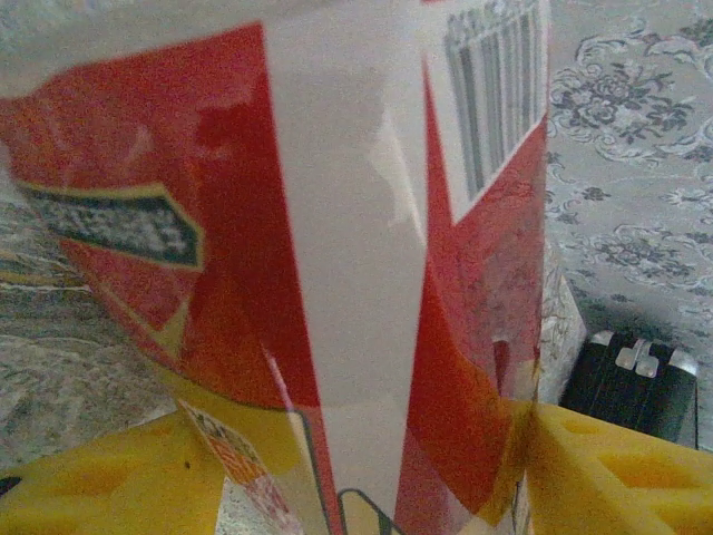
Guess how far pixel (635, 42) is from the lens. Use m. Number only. 0.149
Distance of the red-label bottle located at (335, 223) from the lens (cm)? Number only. 4.2
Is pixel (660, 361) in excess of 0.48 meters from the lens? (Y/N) N.
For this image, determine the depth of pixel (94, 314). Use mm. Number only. 86
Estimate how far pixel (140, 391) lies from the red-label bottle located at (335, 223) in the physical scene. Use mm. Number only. 78
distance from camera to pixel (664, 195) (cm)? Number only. 20.1
